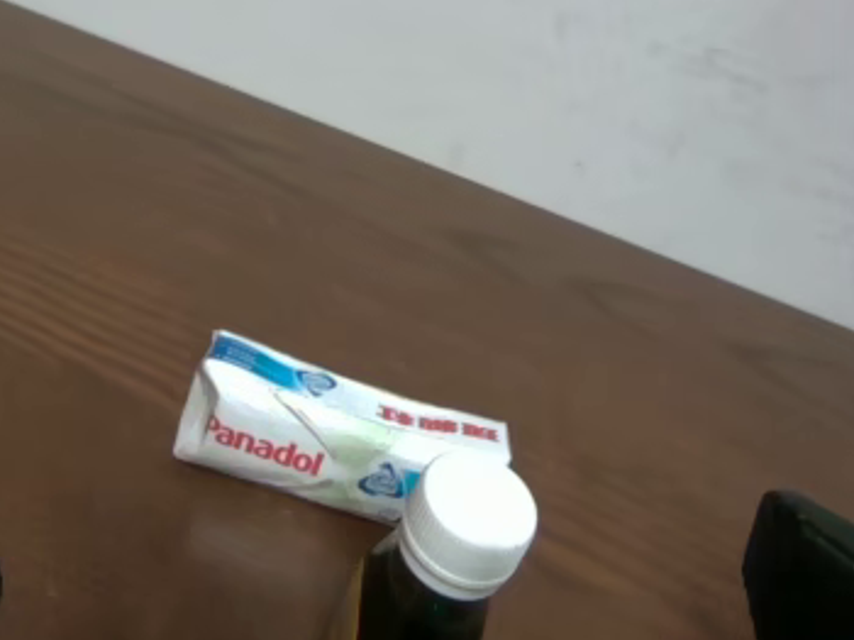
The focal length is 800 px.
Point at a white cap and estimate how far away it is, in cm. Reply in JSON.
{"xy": [469, 523], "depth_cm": 18.2}
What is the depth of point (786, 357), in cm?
53.7
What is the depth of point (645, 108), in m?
0.570
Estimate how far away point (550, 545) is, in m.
0.335
